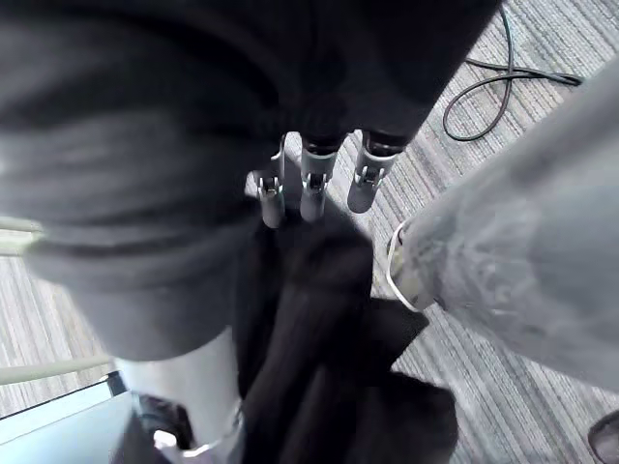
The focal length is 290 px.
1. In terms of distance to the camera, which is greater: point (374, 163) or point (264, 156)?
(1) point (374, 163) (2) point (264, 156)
(1)
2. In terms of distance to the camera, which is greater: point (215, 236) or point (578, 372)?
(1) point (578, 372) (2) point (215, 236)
(1)
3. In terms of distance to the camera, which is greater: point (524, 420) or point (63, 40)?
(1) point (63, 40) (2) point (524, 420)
(2)
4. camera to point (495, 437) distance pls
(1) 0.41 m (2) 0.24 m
(1)
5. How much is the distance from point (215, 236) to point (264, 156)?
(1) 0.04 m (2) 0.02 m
(2)
